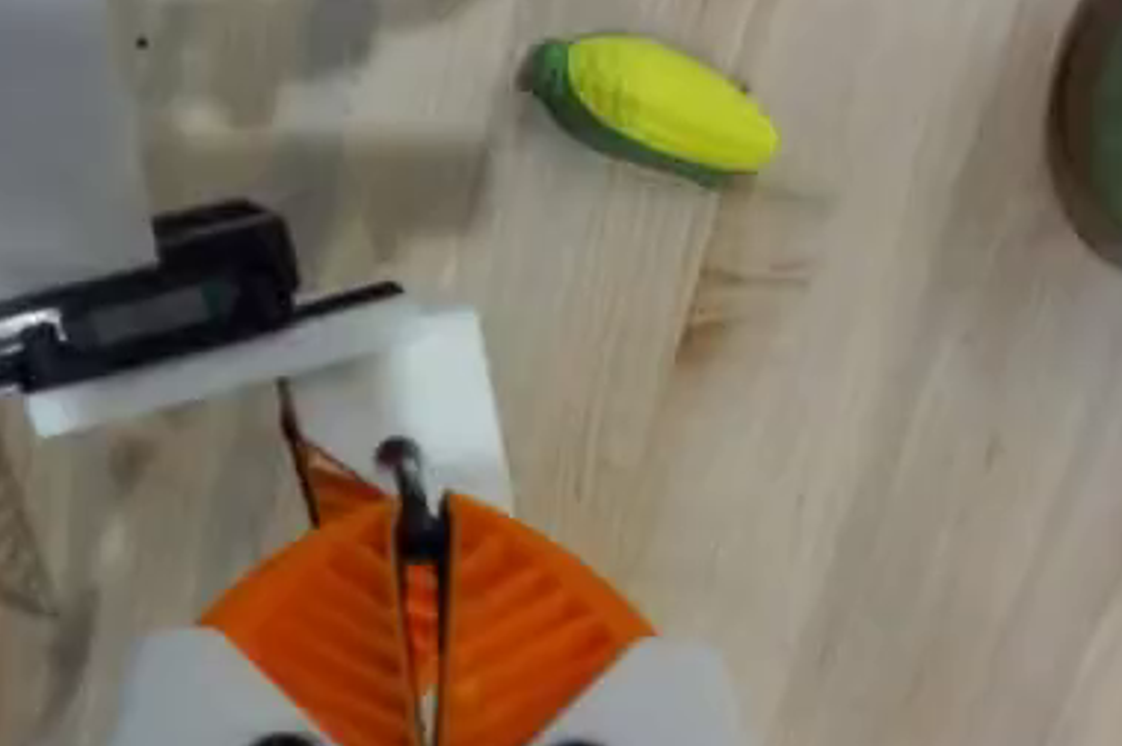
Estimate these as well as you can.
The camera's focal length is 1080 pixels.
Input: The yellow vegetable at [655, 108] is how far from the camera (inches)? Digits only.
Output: 13.9
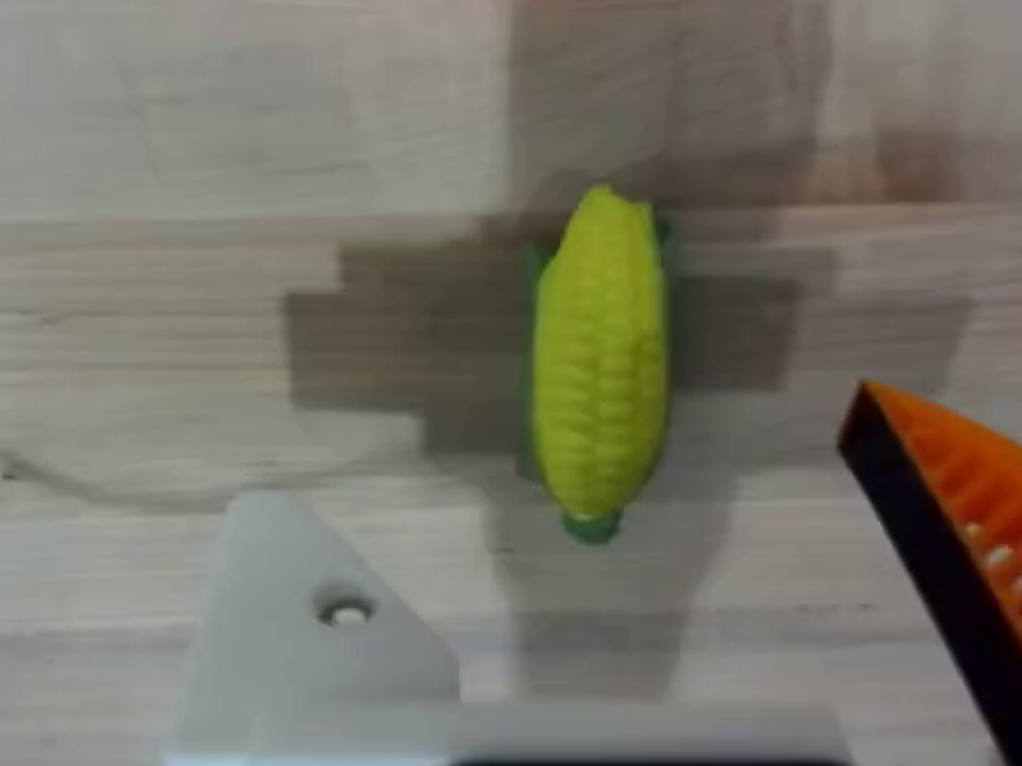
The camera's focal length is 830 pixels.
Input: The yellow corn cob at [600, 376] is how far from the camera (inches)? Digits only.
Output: 7.7
